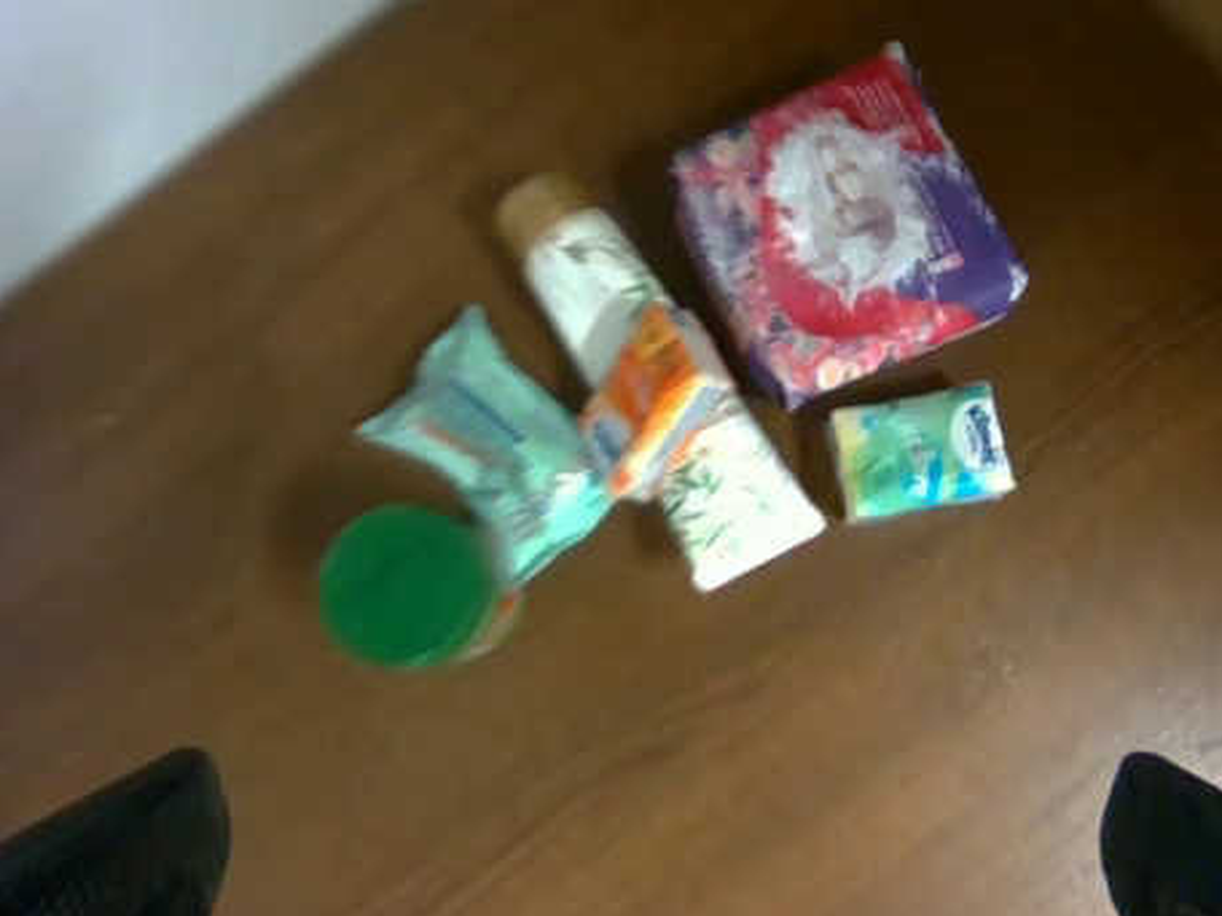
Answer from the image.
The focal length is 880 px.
1. in the frame, does the small orange carton at <667, 385> sit left or right of the green lid at <409, 589>?
Right
2. Taking the packet at <476, 420> as the starting point, is the green lid at <409, 589> up or down in the frame?
Down
3. Horizontally in the photo, is the path from the packet at <476, 420> to the small orange carton at <667, 385> to the right or to the left?
Right
4. Starting from the green lid at <409, 589>, which way in the image do you go to reach the small orange carton at <667, 385>: up or down?
Up
